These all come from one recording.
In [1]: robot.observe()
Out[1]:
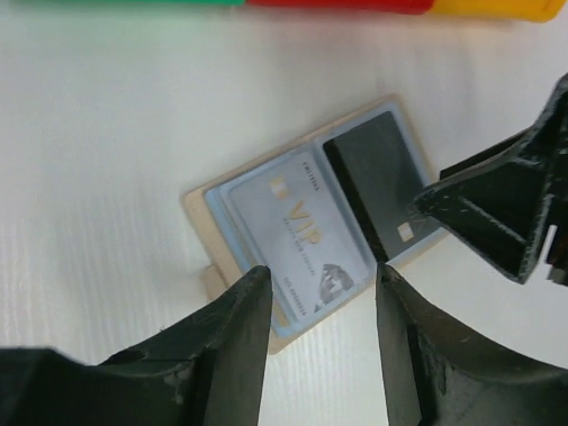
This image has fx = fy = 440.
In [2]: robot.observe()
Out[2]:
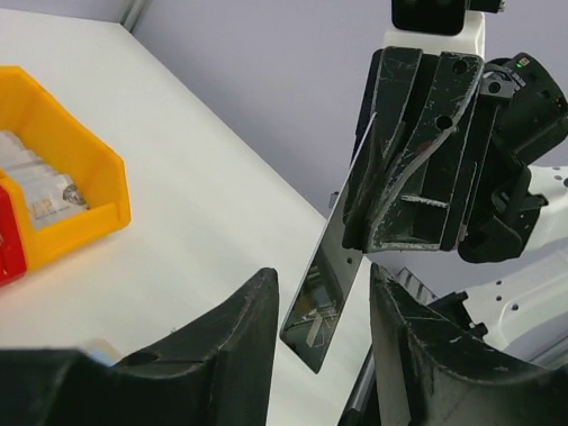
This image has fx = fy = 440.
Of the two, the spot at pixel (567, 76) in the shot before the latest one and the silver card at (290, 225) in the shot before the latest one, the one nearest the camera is the spot at pixel (567, 76) in the shot before the latest one.
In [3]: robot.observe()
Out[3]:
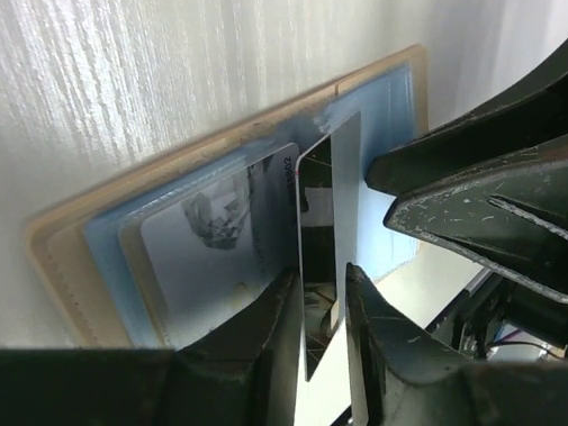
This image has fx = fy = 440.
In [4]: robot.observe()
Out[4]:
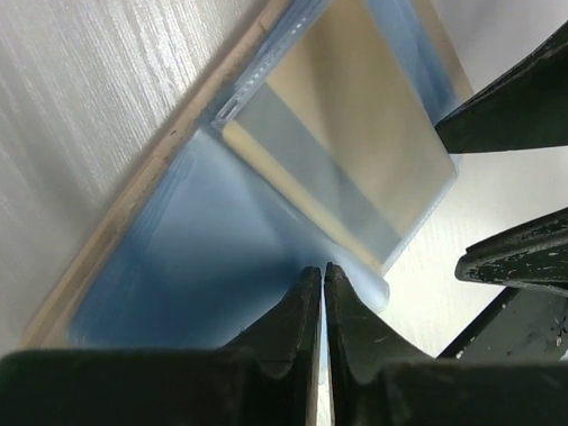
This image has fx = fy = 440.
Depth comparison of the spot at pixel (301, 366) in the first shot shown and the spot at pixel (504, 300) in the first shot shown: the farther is the spot at pixel (504, 300) in the first shot shown.
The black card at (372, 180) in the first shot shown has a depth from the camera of 0.274 metres.
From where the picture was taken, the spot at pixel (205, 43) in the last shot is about 0.115 metres away.
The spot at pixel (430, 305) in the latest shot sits 0.211 metres from the camera.
